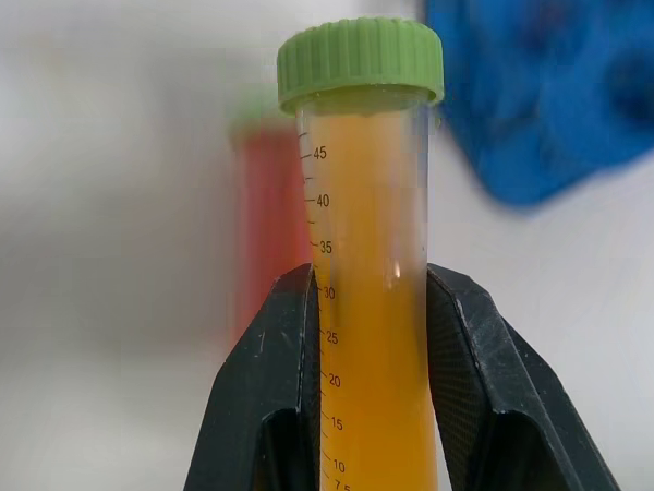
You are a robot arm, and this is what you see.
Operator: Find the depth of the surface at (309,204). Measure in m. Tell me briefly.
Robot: Seen from the camera, the surface at (309,204) lies at a depth of 0.091 m.
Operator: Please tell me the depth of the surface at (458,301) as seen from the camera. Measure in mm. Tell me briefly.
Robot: Relative to the camera, the surface at (458,301) sits at a depth of 76 mm.
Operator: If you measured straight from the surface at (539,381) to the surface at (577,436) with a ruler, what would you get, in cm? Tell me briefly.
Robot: Taking depth into account, the surface at (539,381) and the surface at (577,436) are 0.8 cm apart.
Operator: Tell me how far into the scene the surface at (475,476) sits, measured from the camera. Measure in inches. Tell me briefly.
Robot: Looking through the camera, the surface at (475,476) is about 2.5 in away.
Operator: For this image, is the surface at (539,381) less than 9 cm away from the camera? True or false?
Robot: True.
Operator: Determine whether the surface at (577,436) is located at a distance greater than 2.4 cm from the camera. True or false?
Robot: True.
